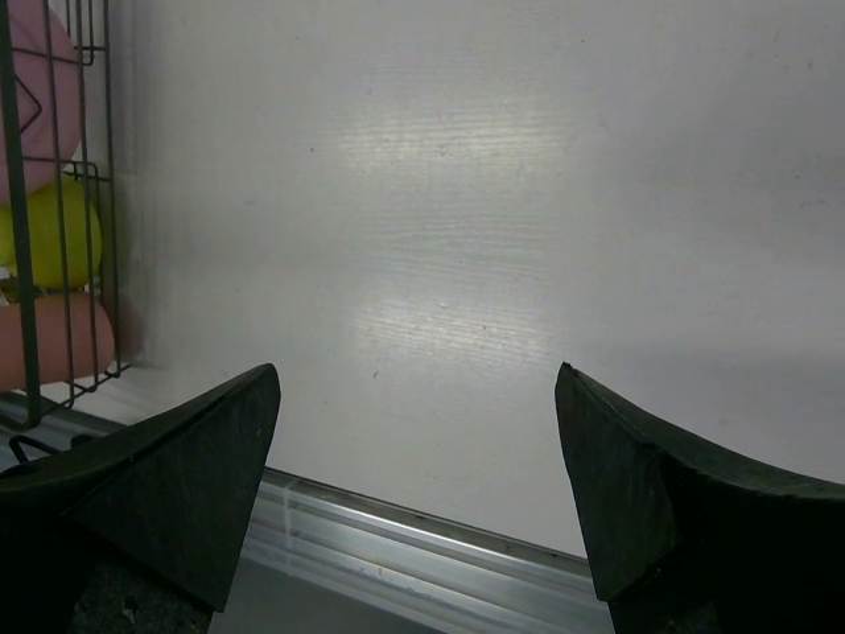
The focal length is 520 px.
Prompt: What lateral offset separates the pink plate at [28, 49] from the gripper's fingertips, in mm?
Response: Looks like 303 mm to the left.

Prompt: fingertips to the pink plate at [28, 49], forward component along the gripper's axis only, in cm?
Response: Around 31.8 cm to go.

